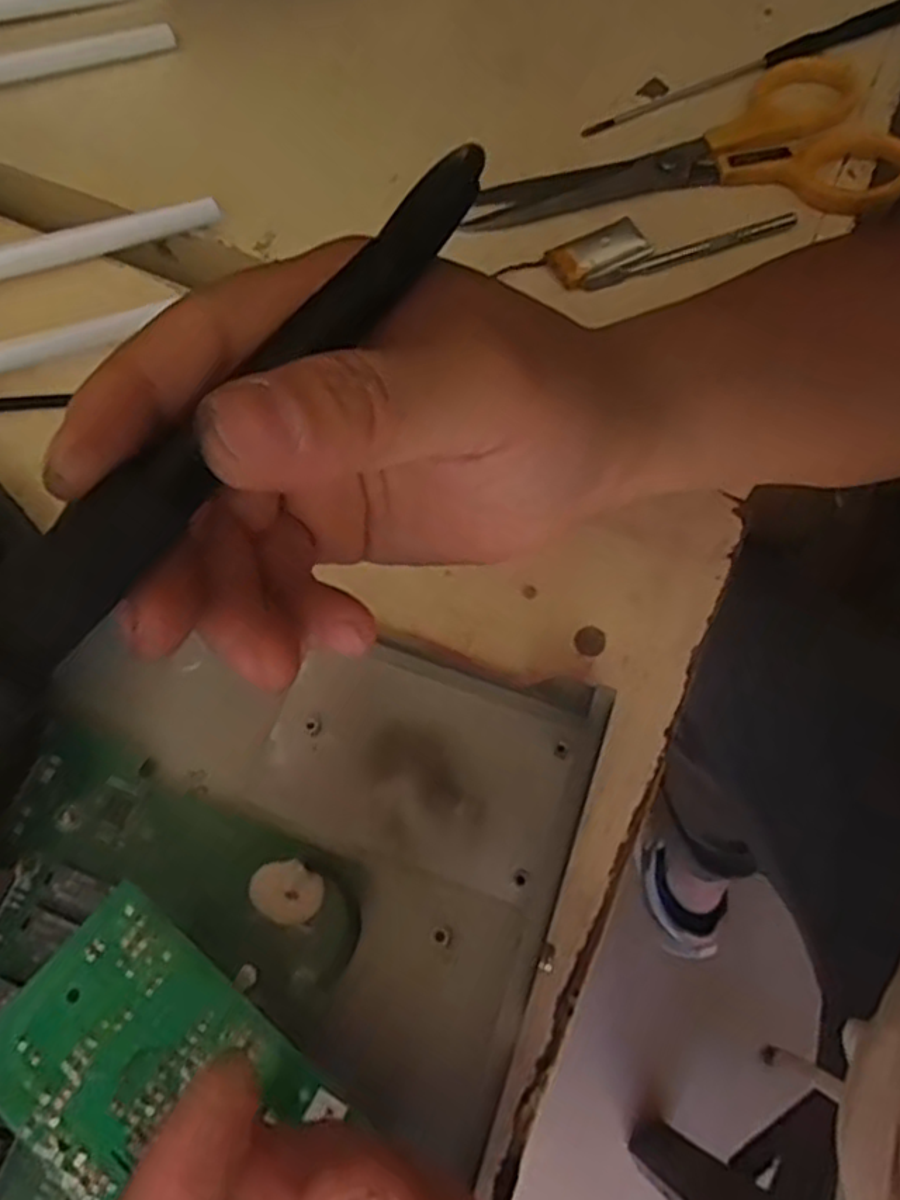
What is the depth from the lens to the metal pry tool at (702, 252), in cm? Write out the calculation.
Opposite edges: (580, 285), (797, 219)
Real span across the line of sight ≈ 9.4 cm
Span in pixels = sqrt((797 - 580)^2 + (285 - 219)^2) = 227 px
Focal length ≈ 880 px
Distance from the camera = focal length * real span / span in pixels = 880 * 9.4 / 227 = 36.4 cm
